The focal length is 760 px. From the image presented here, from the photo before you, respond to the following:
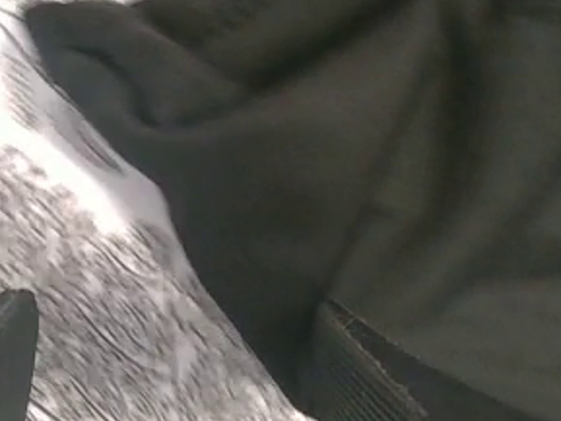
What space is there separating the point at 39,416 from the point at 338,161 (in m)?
0.079

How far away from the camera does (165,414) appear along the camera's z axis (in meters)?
0.156

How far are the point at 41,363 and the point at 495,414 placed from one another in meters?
0.093

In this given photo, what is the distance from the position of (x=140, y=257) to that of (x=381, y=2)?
6.6 cm

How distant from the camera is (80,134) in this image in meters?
0.141

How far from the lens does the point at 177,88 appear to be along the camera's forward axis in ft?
0.456

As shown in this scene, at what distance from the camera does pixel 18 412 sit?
132 mm

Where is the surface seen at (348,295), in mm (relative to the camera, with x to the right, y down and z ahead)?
(13, 17, 155)

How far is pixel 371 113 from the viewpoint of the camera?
0.482 ft

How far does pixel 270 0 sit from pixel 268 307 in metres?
0.058

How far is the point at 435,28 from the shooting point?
0.486 ft

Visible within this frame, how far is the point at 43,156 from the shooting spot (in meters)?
0.141

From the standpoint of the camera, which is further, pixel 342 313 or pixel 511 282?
pixel 511 282

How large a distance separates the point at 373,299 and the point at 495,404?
0.061m

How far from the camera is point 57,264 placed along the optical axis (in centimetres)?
14.6

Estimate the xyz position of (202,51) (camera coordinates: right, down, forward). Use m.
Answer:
(-0.015, -0.030, 0.142)

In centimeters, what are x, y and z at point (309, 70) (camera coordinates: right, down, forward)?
(0.5, -2.6, 14.6)

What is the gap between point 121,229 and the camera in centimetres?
14.6

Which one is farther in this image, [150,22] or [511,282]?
[511,282]
